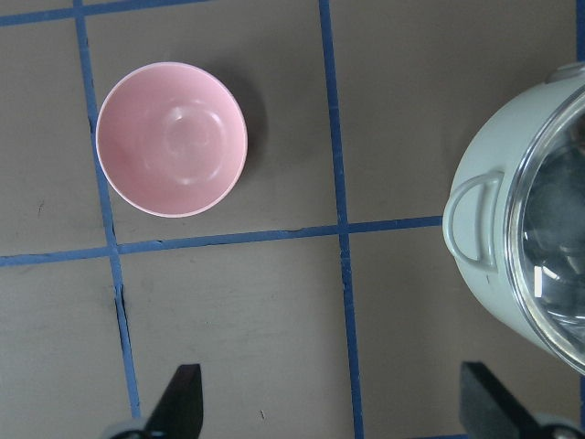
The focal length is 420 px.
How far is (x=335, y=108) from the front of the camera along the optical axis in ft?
1.37

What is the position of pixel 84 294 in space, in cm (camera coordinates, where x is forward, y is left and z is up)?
(44.9, 22.5, -8.0)

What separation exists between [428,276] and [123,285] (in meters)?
0.32

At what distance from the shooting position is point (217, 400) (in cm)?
45.7

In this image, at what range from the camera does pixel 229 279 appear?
1.447ft

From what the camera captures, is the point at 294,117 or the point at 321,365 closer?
the point at 294,117

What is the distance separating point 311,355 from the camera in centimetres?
44.7

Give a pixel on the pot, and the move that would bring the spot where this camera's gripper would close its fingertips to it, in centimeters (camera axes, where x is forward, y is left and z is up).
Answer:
(479,210), offset (16.4, -12.9, 6.5)

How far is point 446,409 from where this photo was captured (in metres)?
0.45

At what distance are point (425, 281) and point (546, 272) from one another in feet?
0.35

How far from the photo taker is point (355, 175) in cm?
42.3

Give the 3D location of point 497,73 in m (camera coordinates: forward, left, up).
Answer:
(0.407, -0.194, 0.140)

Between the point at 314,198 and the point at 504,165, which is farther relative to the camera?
the point at 314,198

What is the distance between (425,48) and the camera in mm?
407

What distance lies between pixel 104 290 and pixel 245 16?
1.031 ft

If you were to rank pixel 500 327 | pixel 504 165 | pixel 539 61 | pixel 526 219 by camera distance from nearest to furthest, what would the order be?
pixel 504 165 → pixel 526 219 → pixel 539 61 → pixel 500 327

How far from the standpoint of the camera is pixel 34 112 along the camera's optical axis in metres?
0.43

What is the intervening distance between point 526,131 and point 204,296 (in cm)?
33.0
